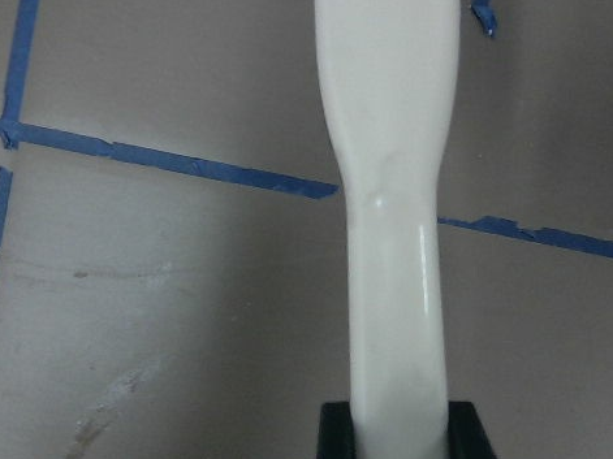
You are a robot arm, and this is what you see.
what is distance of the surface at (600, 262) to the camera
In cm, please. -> It's roughly 36.2cm from the lens.
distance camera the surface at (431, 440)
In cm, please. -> Estimated at 14.3cm.
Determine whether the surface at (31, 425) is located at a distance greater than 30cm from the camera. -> Yes
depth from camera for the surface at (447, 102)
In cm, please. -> Its depth is about 15.7cm.
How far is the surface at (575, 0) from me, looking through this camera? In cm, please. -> Approximately 34.4cm.
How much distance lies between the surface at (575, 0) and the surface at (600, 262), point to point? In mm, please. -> About 158mm apart.
